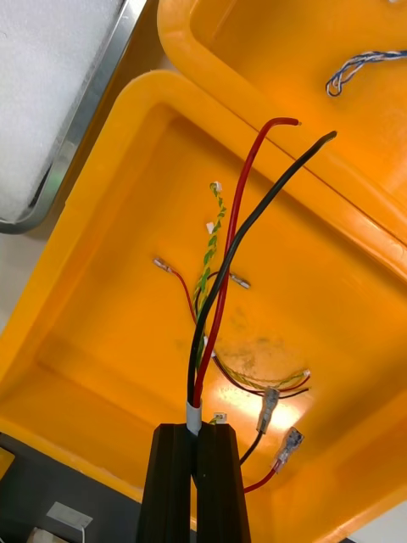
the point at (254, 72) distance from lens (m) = 0.214
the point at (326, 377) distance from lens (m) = 0.307
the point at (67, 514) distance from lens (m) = 1.778
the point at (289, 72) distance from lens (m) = 0.212
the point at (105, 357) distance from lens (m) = 0.320
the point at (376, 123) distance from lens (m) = 0.220
